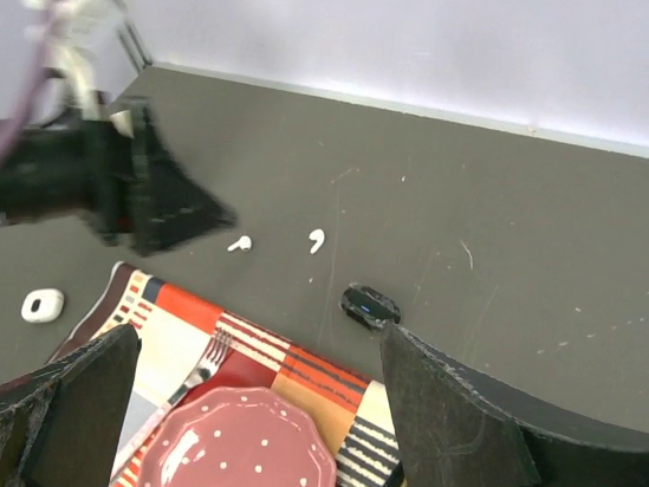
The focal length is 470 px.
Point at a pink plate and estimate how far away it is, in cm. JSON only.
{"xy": [238, 472], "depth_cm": 44.3}
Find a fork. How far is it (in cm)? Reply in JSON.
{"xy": [214, 355], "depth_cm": 52.1}
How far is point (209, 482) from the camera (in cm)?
44.4
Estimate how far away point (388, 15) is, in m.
0.601
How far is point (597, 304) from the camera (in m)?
0.463
